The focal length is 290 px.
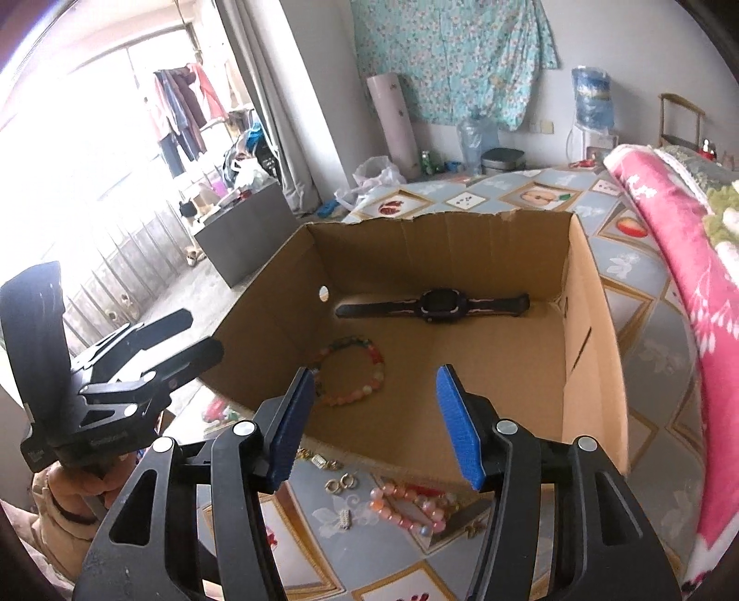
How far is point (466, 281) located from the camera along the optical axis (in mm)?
299

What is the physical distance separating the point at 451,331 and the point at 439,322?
1.7 centimetres

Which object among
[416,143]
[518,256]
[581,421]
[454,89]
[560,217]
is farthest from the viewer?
[416,143]

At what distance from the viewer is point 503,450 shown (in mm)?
68

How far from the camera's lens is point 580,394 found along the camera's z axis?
0.16 meters

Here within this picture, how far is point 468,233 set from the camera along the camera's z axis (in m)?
0.26

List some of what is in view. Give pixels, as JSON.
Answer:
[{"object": "pink bead bracelet", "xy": [406, 505]}]

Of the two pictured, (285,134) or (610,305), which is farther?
(285,134)

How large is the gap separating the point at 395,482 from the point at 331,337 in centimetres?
18.6

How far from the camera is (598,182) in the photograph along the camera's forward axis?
14.71 inches

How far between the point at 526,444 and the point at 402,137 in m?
2.12

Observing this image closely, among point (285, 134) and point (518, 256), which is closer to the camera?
point (518, 256)

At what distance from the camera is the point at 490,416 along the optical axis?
0.266 ft

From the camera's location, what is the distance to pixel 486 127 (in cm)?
152.4

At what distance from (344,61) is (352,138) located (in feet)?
2.11

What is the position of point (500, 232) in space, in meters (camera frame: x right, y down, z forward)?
(0.114, -0.068, 0.245)

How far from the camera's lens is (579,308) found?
19.4 centimetres

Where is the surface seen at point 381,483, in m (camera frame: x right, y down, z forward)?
(0.003, 0.143, 0.201)
